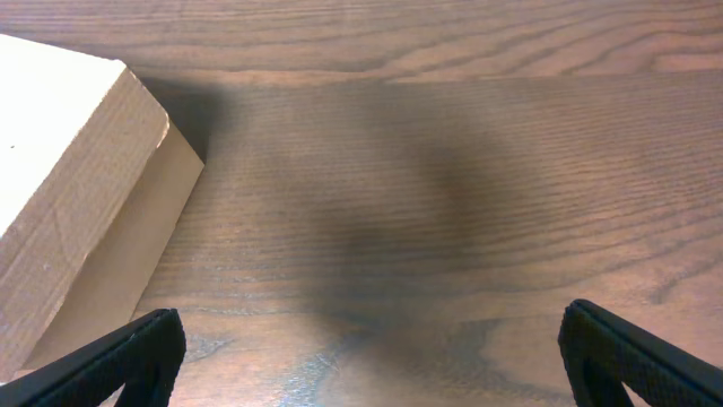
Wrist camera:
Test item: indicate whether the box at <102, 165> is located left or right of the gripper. left
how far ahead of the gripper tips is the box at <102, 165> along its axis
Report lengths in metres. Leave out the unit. 0.084
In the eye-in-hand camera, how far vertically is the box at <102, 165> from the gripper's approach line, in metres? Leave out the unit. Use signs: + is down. -0.018
